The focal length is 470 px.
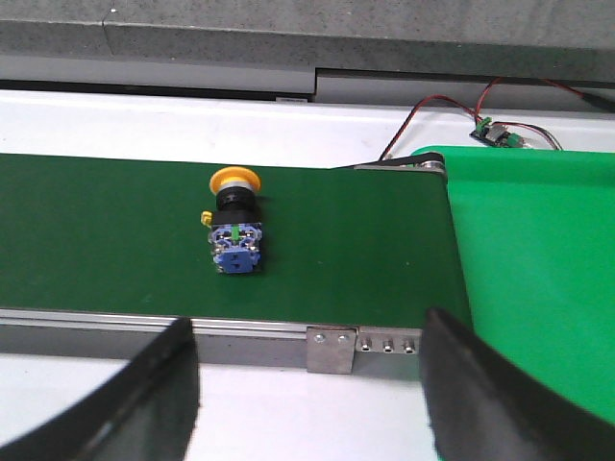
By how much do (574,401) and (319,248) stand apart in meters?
0.21

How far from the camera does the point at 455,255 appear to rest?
34.8 cm

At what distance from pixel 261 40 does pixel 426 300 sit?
1.083 ft

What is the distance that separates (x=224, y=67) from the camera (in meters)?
0.55

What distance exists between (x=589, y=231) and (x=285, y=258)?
0.980 ft

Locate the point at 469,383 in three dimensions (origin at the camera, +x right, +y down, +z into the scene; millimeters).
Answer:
(29, 29, 84)

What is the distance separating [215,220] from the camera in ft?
1.06

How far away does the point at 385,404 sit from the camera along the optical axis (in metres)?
0.35

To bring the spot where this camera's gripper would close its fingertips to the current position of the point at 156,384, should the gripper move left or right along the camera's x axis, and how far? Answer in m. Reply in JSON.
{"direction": "left", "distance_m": 0.029}

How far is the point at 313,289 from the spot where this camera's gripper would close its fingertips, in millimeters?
211

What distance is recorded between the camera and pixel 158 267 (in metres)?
0.34

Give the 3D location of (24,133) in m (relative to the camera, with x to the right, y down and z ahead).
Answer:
(-0.310, -0.096, 0.530)

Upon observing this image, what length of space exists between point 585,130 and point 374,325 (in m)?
0.41

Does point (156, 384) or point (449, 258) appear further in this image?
point (449, 258)

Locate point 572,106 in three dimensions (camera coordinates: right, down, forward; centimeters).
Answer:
(32.2, -13.6, 57.4)

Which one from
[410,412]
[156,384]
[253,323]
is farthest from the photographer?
[410,412]

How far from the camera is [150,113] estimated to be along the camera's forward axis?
553 mm

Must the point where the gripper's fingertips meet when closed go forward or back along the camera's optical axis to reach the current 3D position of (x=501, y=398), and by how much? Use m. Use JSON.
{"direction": "back", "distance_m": 0.042}

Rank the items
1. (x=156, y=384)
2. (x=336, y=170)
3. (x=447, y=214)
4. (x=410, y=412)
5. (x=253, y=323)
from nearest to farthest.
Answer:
(x=156, y=384) < (x=253, y=323) < (x=410, y=412) < (x=447, y=214) < (x=336, y=170)

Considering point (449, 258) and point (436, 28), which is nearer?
point (449, 258)

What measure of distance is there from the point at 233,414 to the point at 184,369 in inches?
10.52

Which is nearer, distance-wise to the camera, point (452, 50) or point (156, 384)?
point (156, 384)

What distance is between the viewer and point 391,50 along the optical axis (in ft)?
1.66

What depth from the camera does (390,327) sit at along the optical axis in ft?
1.01

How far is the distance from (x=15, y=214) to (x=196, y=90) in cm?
27.9

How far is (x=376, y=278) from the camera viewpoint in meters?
0.33

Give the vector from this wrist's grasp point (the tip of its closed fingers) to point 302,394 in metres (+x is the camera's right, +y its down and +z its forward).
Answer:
(-0.005, 0.097, 0.234)
